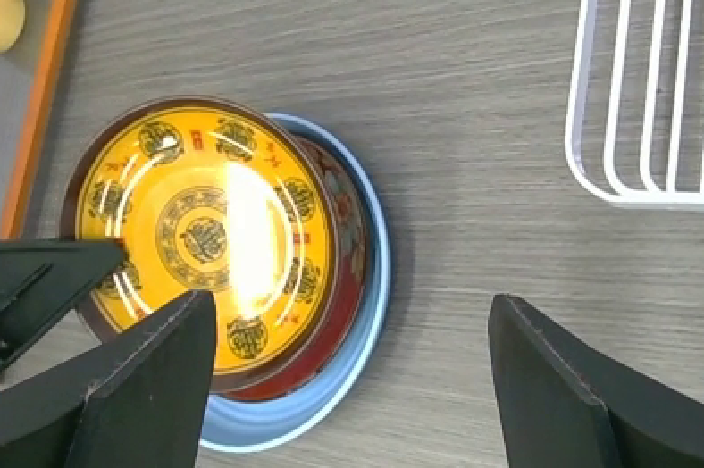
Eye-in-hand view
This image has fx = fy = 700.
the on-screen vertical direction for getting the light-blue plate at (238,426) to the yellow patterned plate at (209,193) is up
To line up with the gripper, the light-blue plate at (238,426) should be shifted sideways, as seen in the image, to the right.
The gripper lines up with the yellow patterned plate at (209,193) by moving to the left.
